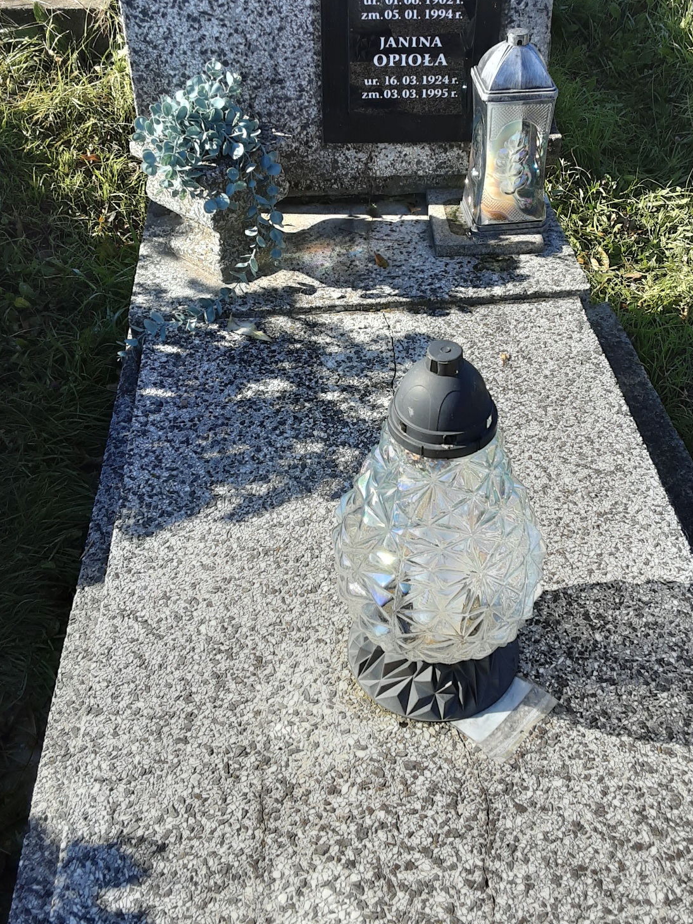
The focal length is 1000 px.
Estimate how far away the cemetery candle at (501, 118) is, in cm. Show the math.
Opposite edges: (518, 27), (501, 232)
Physical span ≈ 34.8 cm
Span in the image = √((518 - 501)² + (232 - 27)²) = 206 px
Distance = focal length × physical span / span in the image = 1000 × 34.8 / 206 = 168.9 cm
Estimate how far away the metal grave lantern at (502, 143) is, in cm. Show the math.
Opposite edges: (518, 28), (502, 232)
Physical span ≈ 34.6 cm
Span in the image = √((518 - 502)² + (232 - 28)²) = 205 px
Distance = focal length × physical span / span in the image = 1000 × 34.6 / 205 = 168.8 cm
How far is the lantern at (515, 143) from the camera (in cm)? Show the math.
Opposite edges: (519, 28), (502, 232)
Physical span ≈ 34.6 cm
Span in the image = √((519 - 502)² + (232 - 28)²) = 205 px
Distance = focal length × physical span / span in the image = 1000 × 34.6 / 205 = 168.8 cm
